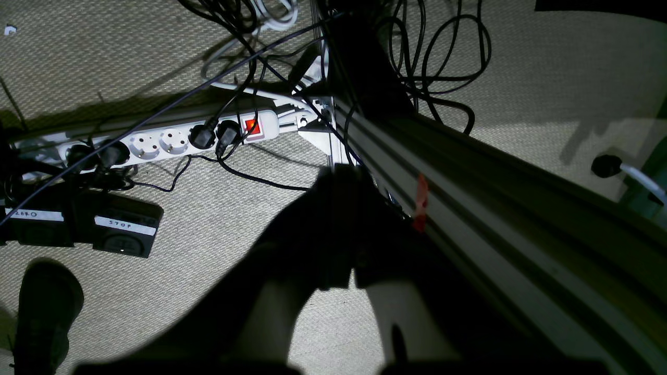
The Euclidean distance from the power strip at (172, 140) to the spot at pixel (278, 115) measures 0.157 metres.
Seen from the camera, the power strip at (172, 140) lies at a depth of 0.410 metres.
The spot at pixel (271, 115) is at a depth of 0.419 metres.
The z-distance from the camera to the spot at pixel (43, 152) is 0.397 metres.
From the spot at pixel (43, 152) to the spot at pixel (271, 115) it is 0.328 metres.
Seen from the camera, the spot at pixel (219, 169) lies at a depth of 0.494 metres.
